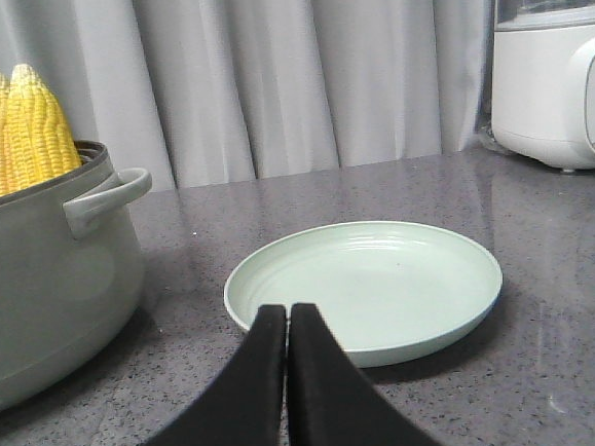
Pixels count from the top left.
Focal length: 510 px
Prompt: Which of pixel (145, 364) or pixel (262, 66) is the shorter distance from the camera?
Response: pixel (145, 364)

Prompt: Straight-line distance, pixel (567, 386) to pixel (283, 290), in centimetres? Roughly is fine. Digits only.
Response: 21

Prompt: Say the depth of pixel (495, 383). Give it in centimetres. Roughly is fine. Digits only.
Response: 29

